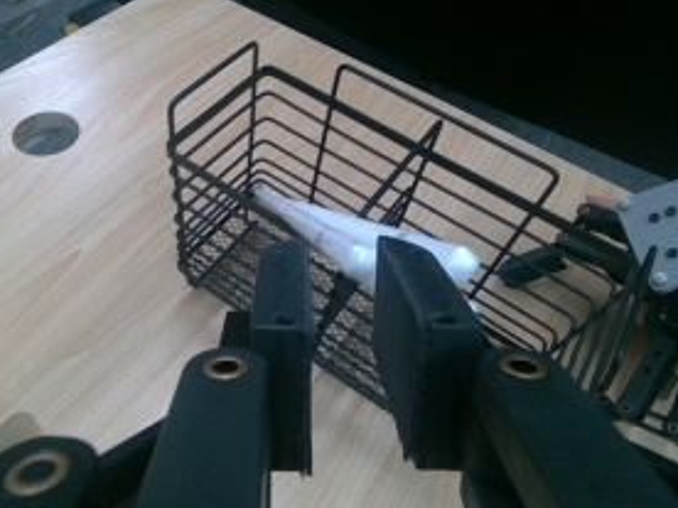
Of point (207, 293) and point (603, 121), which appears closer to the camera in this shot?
point (207, 293)

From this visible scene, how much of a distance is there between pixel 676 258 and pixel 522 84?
3.903ft

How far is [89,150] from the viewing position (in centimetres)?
39.0

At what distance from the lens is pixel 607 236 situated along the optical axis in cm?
36.0

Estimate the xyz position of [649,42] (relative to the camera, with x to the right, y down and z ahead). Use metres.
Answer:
(0.632, -0.434, 1.154)

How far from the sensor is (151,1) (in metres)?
0.517

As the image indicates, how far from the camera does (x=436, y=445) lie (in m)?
0.081

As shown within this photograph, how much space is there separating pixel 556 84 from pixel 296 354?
1394mm

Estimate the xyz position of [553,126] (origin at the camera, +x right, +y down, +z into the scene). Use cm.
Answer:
(53.1, -31.9, 138.7)

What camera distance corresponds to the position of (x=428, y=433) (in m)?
0.081

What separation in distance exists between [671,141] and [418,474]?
4.205 feet

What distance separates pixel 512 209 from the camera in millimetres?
435

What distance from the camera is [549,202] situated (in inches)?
17.55

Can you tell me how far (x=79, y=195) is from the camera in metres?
0.365

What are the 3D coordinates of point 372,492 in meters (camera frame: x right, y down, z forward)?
(0.017, 0.128, 0.288)

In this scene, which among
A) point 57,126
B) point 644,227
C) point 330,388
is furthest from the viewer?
point 57,126

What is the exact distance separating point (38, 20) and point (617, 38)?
4.780 feet

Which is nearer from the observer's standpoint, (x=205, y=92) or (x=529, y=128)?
(x=205, y=92)

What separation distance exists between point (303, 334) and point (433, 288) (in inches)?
0.94

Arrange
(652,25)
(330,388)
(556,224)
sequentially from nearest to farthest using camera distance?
(556,224) → (330,388) → (652,25)

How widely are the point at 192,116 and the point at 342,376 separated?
0.255m

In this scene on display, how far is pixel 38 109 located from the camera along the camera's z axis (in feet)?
1.330

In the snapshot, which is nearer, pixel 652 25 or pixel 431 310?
pixel 431 310
